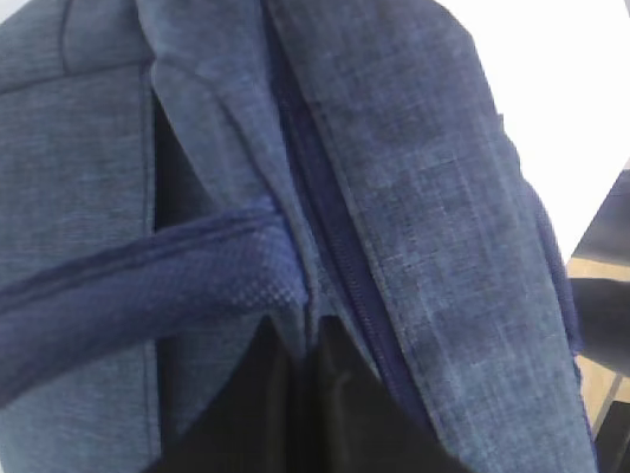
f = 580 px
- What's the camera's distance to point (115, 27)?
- 117 millimetres
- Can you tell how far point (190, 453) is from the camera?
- 73 millimetres
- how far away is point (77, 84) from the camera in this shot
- 121 millimetres
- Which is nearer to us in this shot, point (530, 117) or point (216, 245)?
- point (216, 245)
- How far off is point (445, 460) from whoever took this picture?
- 73 millimetres
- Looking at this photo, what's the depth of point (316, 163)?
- 134 millimetres
